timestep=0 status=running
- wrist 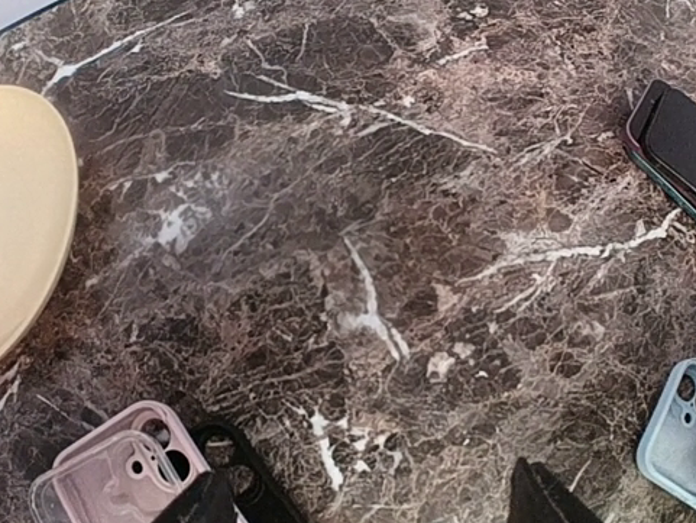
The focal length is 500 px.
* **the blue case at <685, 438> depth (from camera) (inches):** 9
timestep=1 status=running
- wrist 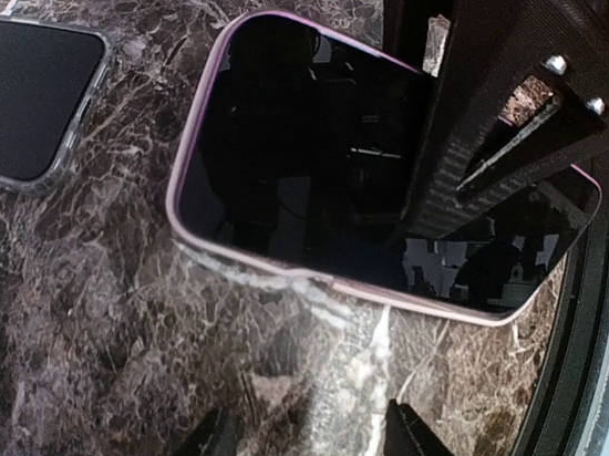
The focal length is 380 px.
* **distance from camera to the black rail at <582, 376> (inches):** 7
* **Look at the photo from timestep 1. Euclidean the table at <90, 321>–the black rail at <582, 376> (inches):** 10
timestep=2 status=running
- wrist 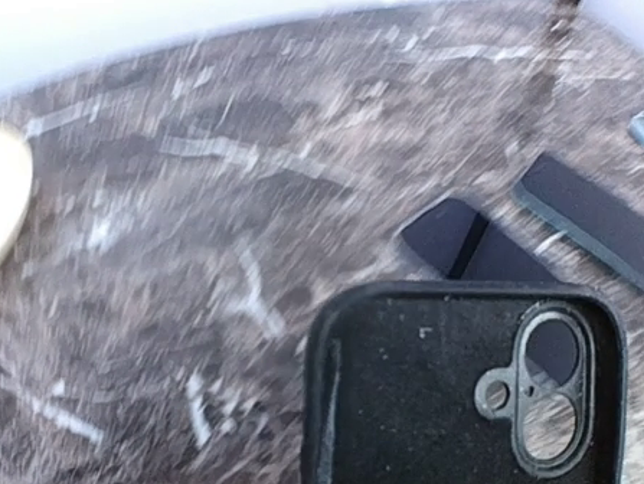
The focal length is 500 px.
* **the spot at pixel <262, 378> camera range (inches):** 10
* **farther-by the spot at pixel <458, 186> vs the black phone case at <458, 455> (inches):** 10
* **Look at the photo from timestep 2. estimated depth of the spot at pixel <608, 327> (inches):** 4
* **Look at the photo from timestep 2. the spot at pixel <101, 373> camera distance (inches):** 10
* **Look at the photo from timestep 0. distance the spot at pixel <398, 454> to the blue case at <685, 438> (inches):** 7
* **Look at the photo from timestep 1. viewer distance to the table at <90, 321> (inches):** 5
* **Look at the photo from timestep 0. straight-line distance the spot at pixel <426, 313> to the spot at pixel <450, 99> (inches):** 5
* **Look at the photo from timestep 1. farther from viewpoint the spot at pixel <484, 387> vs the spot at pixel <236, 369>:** spot at pixel <484, 387>
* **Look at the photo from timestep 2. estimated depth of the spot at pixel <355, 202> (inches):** 13
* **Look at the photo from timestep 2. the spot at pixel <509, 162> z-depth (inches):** 15
